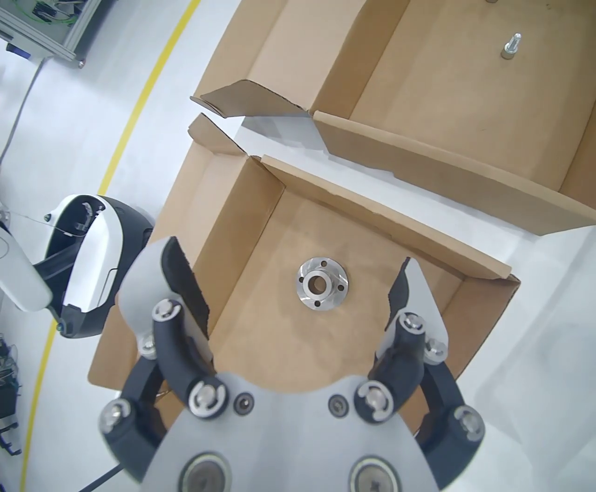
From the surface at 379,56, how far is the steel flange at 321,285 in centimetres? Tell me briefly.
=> Best guess: 25.2cm.
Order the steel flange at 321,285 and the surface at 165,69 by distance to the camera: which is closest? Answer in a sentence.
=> I'd say the steel flange at 321,285.
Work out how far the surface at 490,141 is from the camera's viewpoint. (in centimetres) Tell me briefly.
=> Close to 19.0cm.
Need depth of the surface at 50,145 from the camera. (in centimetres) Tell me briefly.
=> Estimated at 185.7cm.
